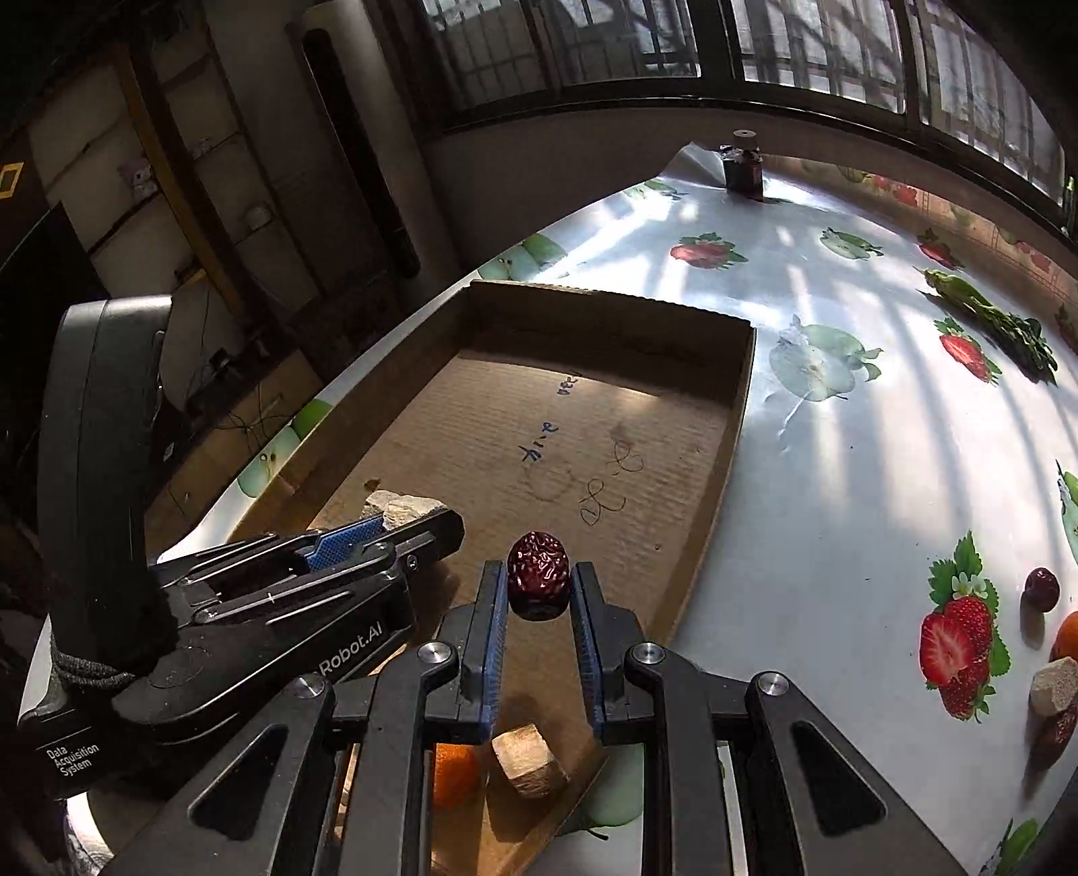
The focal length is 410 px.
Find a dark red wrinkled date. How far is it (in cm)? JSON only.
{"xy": [539, 573], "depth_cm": 11.6}
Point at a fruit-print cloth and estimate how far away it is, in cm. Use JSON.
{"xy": [841, 472], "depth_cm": 16.9}
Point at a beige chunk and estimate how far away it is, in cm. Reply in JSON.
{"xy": [529, 758], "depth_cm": 10.5}
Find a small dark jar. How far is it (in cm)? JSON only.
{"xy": [743, 165], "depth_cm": 39.8}
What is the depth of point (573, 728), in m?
0.133
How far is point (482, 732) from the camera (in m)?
0.063
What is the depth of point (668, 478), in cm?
19.1
